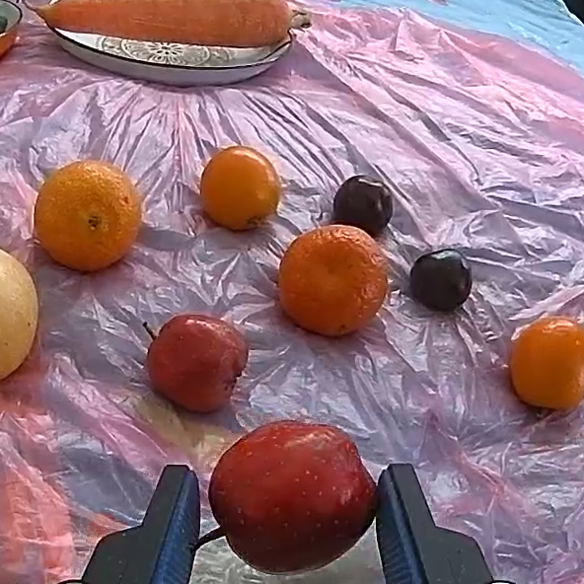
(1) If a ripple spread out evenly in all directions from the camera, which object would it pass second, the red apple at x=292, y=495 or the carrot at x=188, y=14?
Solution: the carrot
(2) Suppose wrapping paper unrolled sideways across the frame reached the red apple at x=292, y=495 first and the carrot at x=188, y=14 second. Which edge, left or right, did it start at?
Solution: right
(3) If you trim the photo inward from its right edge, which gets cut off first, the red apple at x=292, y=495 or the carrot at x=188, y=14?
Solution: the red apple
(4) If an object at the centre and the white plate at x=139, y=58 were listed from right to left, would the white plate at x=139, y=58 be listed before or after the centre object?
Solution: after
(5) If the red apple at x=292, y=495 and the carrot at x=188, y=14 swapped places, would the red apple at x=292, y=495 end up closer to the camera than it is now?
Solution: no
